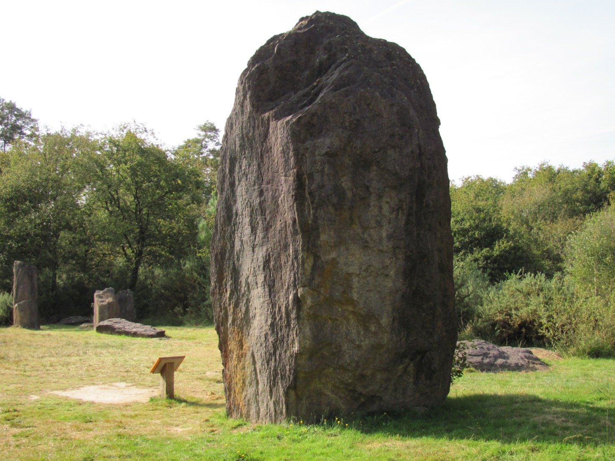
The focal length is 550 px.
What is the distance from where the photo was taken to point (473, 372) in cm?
1046

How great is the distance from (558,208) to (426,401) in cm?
3079

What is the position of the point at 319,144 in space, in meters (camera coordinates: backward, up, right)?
(-6.04, 0.95, 0.13)

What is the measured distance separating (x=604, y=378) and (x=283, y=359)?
617 cm

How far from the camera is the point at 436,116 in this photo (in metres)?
7.24

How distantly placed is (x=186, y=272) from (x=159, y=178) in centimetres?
606

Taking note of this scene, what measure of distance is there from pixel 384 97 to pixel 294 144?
117cm

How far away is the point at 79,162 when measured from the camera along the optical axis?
28489 mm

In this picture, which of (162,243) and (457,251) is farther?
(162,243)

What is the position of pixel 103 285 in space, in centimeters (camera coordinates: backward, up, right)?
(-2797, -281, -1045)

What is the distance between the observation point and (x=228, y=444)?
575 centimetres

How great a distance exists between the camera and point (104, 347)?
48.4ft

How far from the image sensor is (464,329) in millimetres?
15506

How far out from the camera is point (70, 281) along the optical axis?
27513 mm

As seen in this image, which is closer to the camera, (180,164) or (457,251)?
(457,251)

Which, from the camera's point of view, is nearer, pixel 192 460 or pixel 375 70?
pixel 192 460

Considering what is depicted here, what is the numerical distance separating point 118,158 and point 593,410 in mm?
26961

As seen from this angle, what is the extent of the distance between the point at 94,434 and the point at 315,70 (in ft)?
16.9

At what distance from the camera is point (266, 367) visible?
651 centimetres

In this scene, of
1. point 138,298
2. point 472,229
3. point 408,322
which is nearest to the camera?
point 408,322

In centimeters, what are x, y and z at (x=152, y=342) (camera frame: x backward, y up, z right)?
(-1637, -334, -465)

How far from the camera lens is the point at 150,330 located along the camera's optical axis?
59.1 feet

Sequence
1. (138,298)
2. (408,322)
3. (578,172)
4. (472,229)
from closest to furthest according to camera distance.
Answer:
(408,322)
(472,229)
(138,298)
(578,172)
